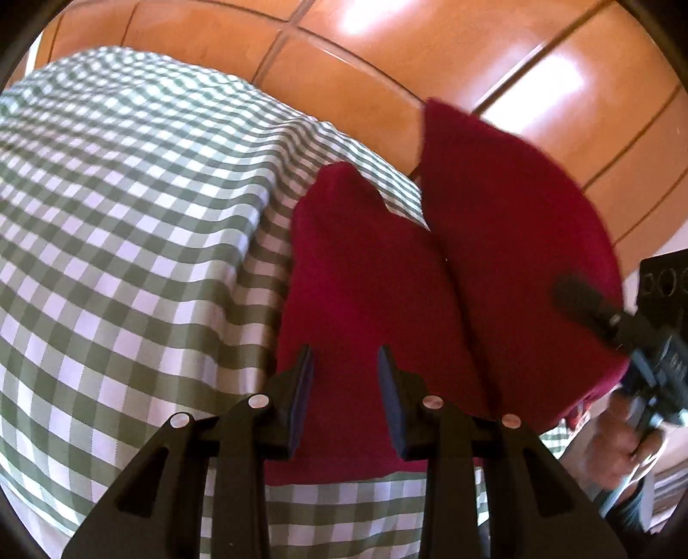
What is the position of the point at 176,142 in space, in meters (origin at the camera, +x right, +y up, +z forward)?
(-0.171, 0.150, 0.204)

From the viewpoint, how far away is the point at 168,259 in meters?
0.15

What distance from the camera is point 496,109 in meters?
0.39

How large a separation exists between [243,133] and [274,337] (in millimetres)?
260

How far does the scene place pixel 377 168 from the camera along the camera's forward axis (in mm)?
406

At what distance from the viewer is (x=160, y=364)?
11.2 centimetres

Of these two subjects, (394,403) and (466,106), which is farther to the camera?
(466,106)

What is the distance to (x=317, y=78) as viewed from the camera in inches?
14.96

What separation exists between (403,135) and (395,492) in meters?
0.57

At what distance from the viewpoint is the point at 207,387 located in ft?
0.38

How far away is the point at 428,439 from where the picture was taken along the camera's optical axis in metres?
0.07

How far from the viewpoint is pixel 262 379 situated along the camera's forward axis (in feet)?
0.45

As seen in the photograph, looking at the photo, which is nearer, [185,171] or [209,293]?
[209,293]

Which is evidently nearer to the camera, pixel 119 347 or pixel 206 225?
pixel 119 347

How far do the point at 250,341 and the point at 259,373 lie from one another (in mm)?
21

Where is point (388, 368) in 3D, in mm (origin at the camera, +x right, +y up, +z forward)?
(18, -31, 100)

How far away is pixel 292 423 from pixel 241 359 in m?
0.08

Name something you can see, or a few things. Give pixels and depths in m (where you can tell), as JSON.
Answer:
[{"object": "dark red garment", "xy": [366, 275]}, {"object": "green-and-white checked tablecloth", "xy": [128, 240], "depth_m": 0.135}]
